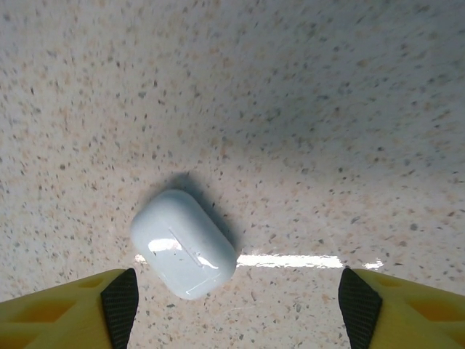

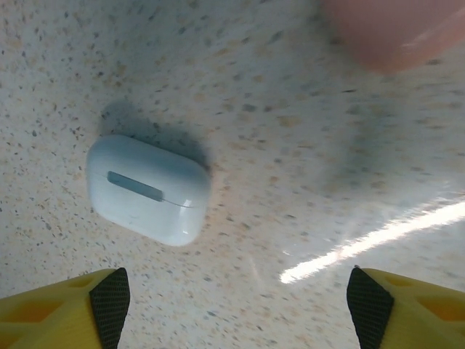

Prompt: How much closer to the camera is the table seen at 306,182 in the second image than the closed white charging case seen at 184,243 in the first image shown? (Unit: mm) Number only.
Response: 25

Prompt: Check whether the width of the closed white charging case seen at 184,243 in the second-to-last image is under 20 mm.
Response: no

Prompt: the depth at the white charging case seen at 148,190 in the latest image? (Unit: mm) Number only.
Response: 120

